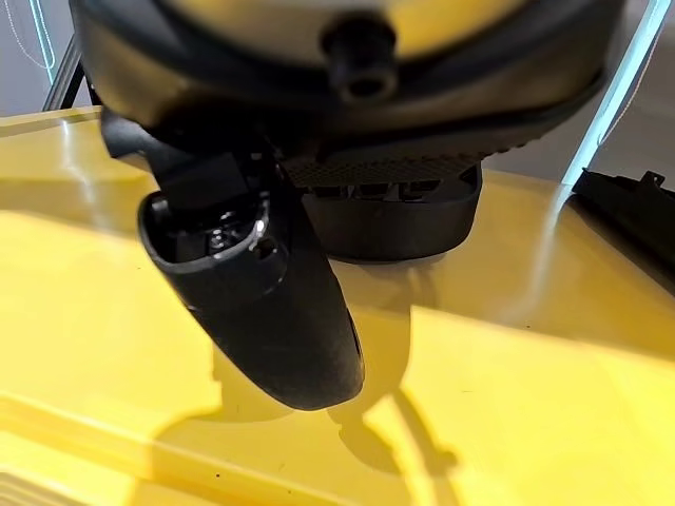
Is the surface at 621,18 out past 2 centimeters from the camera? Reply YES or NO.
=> YES
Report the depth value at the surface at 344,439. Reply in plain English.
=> By my estimate, the surface at 344,439 is 9.8 centimeters from the camera.
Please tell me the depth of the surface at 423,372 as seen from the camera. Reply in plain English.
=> The z-distance from the camera to the surface at 423,372 is 12.4 centimeters.
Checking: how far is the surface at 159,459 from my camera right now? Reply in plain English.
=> The surface at 159,459 sits 8.8 centimeters from the camera.
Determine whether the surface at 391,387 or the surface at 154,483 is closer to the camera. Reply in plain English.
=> Of the two, the surface at 391,387 and the surface at 154,483, the one nearest the camera is the surface at 154,483.
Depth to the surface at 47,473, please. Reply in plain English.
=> From the lens, the surface at 47,473 is about 8.2 centimeters away.
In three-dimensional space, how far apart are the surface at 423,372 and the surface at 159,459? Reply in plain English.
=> The surface at 423,372 and the surface at 159,459 sit about 9.1 centimeters from each other.
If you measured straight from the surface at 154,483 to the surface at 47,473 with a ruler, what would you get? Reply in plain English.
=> Measured in 3D, the distance from the surface at 154,483 to the surface at 47,473 is 2.8 centimeters.
